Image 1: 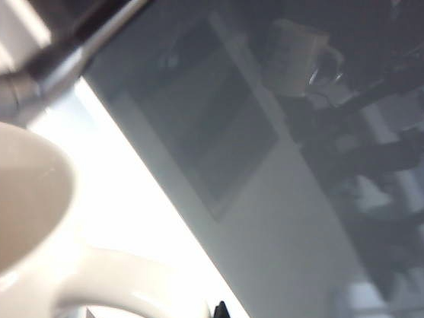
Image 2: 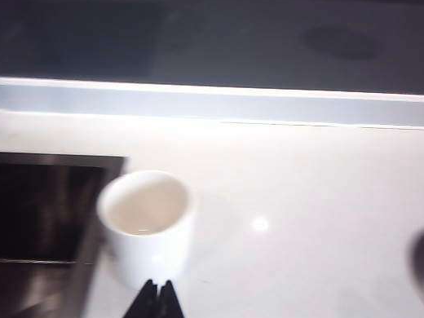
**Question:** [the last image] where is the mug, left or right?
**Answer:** left

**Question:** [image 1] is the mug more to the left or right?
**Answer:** right

